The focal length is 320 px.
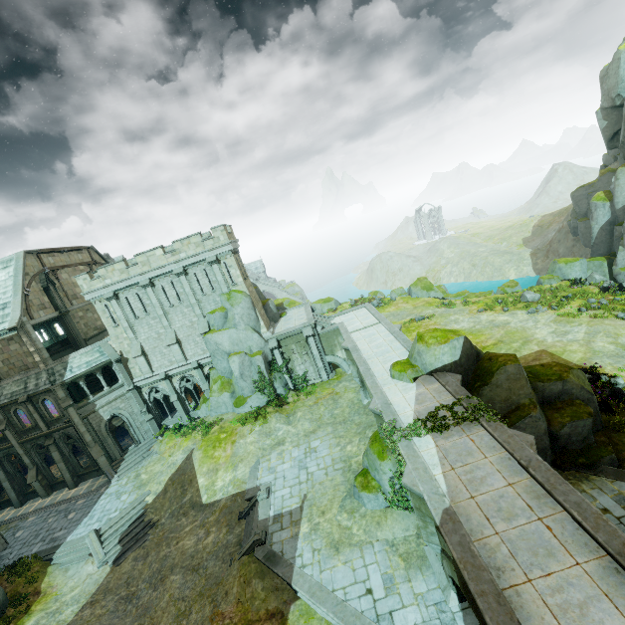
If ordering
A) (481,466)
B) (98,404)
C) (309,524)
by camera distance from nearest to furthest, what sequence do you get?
(481,466) → (309,524) → (98,404)

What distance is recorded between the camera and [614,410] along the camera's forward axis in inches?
695

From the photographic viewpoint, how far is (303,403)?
29.1 metres

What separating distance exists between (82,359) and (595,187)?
71774 millimetres

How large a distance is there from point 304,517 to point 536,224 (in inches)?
2975

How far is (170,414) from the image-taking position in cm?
3439

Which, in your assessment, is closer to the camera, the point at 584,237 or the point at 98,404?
the point at 98,404

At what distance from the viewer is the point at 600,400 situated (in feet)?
60.3

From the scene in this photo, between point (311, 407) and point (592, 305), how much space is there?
2627 centimetres

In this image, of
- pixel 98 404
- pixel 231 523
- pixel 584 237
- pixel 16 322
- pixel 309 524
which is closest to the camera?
pixel 309 524

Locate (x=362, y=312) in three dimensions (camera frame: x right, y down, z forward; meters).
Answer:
(5.11, 0.05, 32.34)

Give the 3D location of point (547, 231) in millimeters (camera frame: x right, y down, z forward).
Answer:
(47628, -16414, 64034)

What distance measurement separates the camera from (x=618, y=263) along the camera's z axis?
30.9m

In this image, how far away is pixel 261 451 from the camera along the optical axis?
24452 millimetres

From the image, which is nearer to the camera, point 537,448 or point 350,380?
point 537,448

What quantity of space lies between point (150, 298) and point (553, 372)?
99.5 ft

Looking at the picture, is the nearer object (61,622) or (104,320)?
(61,622)

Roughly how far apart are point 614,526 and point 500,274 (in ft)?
207

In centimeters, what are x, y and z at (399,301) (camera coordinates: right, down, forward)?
(1262, -166, 4604)

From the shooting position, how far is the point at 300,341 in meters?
30.5

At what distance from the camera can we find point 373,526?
15.7m

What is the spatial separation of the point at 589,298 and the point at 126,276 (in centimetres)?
4191

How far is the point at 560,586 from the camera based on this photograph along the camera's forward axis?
7723mm
